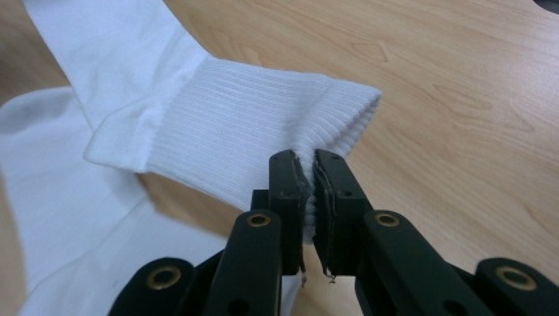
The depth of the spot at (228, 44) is 244 mm.
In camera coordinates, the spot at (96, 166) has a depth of 204 mm.
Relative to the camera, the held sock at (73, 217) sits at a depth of 188 mm.
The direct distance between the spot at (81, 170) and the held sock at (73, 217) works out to 36 mm.
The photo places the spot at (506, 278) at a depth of 53 mm.
